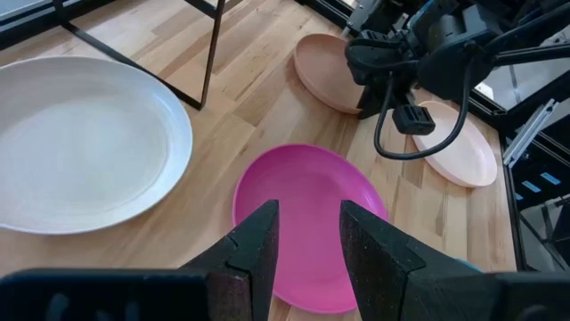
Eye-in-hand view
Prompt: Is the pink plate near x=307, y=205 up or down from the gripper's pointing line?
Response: Down.

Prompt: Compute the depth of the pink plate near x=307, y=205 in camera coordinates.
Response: 35.6cm.

